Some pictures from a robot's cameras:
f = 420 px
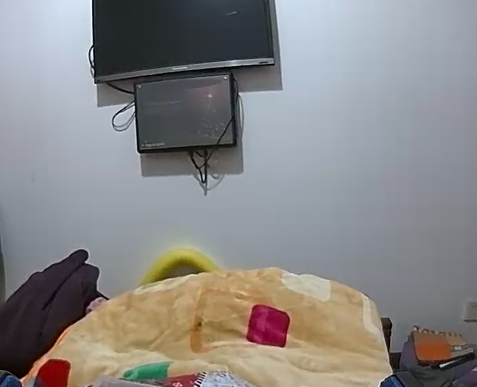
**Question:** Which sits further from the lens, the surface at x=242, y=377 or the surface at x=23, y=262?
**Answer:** The surface at x=23, y=262

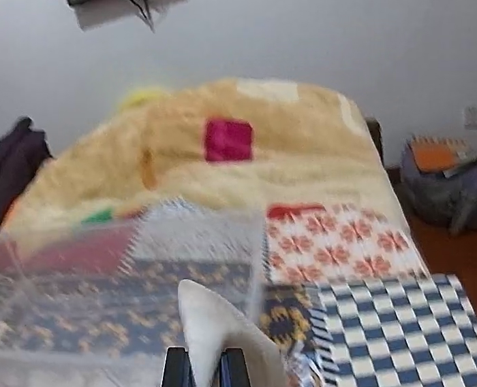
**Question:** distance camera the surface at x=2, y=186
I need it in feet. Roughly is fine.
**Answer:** About 3 ft

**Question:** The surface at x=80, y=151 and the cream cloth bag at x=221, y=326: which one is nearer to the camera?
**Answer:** The cream cloth bag at x=221, y=326

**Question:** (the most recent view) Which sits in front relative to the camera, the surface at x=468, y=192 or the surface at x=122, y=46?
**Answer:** The surface at x=468, y=192

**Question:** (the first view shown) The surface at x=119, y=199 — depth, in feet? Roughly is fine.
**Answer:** About 6 ft

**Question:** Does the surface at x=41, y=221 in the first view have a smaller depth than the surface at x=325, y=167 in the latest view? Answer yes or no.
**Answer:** No

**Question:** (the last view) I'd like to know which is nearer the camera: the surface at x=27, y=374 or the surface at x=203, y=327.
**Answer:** The surface at x=203, y=327

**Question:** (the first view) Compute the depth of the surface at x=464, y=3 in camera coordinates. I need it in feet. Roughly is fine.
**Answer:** About 5 ft

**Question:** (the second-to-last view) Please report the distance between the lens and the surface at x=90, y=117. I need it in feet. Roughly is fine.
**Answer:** About 6 ft

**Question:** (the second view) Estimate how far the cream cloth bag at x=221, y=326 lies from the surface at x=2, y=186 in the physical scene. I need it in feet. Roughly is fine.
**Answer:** About 3 ft

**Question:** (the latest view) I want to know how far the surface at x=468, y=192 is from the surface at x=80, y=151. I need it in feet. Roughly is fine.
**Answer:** About 4 ft

